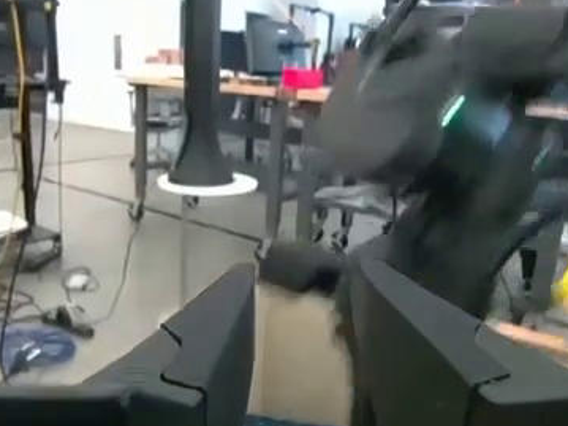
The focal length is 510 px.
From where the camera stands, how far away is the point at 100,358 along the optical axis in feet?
7.04

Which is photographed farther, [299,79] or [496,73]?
[299,79]

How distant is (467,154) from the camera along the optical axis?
0.25 meters

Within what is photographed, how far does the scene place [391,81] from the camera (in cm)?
24.4

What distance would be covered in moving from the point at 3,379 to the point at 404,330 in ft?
7.64

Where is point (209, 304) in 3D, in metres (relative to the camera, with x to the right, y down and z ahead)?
(-0.012, 0.014, 0.081)

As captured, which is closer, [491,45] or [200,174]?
[491,45]

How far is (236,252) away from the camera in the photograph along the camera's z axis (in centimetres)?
337.2

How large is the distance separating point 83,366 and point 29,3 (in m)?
1.81

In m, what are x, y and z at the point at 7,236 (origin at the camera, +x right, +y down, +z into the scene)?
(-1.708, 0.146, 3.085)

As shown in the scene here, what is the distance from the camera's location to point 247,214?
399.8 centimetres

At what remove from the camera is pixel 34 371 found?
2.02 meters

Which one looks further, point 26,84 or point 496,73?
point 26,84

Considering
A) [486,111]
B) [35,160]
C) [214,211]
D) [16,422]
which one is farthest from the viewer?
[214,211]

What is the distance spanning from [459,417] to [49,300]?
2.88 m

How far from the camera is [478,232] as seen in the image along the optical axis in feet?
0.89

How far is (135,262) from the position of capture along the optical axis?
314.6cm

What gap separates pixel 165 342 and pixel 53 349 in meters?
2.41

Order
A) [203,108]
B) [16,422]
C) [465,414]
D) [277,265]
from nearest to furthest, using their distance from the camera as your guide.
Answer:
[16,422] < [465,414] < [277,265] < [203,108]

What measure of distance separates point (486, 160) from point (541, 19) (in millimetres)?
80

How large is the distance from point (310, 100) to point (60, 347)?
1.93m

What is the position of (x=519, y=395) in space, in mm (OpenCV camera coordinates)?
(25, 19, 56)

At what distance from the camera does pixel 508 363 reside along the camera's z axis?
0.210ft
